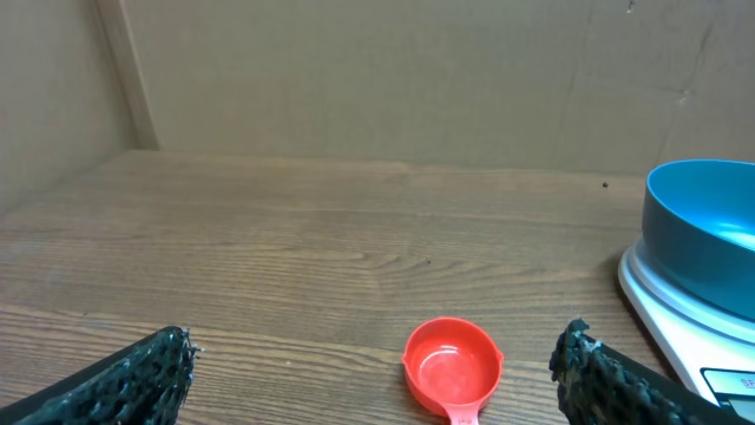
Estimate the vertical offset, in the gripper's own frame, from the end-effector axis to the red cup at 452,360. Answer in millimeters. It's 146 mm down in the gripper's frame.
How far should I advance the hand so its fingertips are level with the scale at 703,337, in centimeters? Looks like 14.1 cm.
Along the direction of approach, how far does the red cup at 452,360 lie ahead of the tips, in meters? About 0.132 m.
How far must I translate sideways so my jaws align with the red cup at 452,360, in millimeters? It's 54 mm right.
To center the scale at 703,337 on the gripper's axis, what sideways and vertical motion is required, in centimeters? It's 24.0 cm right and 13.2 cm down in the gripper's frame.
